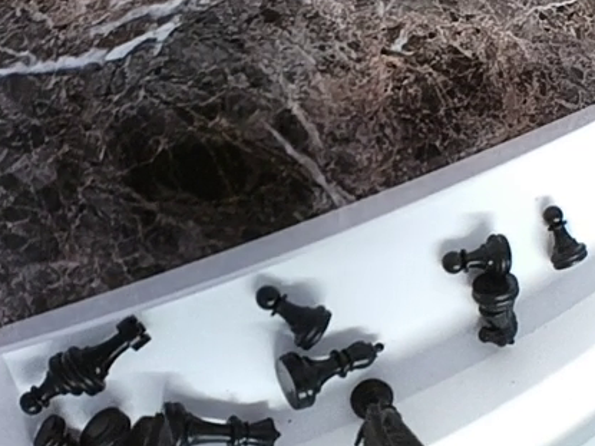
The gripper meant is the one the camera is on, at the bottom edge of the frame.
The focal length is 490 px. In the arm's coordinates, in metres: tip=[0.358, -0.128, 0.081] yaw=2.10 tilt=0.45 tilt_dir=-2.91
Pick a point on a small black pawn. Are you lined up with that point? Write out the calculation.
Small black pawn: at (307, 323)
Spot straight below the gripper: (238, 341)
Gap right in the picture ≈ 0.021 m
Gap up in the picture ≈ 0.008 m
Picture right, in the arm's axes = (cos(yaw), sin(yaw)) = (cos(2.10), sin(2.10)) = (-0.505, 0.863)
Picture up, in the arm's axes = (-sin(yaw), cos(yaw)) = (-0.863, -0.505)
Move = gap right * picture right + gap up * picture up = 0.021 * (-0.505, 0.863) + 0.008 * (-0.863, -0.505) = (-0.018, 0.014) m
Target = tip + move = (0.358, -0.128) + (-0.018, 0.014) = (0.340, -0.114) m
Length of the move = sqrt((-0.018)^2 + 0.014^2) = 0.023 m
Lined up (within 0.02 m)? 0.023 >= 0.02, so no
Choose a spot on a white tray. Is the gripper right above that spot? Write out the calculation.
White tray: at (569, 420)
Spot straight below the gripper: (238, 341)
Gap right in the picture ≈ 0.151 m
Gap up in the picture ≈ -0.061 m
Picture right, in the arm's axes = (cos(yaw), sin(yaw)) = (cos(2.10), sin(2.10)) = (-0.505, 0.863)
Picture up, in the arm's axes = (-sin(yaw), cos(yaw)) = (-0.863, -0.505)
Move = gap right * picture right + gap up * picture up = 0.151 * (-0.505, 0.863) + (-0.061) * (-0.863, -0.505) = (-0.024, 0.161) m
Target = tip + move = (0.358, -0.128) + (-0.024, 0.161) = (0.334, 0.033) m
Length of the move = sqrt((-0.024)^2 + 0.161^2) = 0.163 m
Lined up (within 0.02 m)? 0.163 >= 0.02, so no
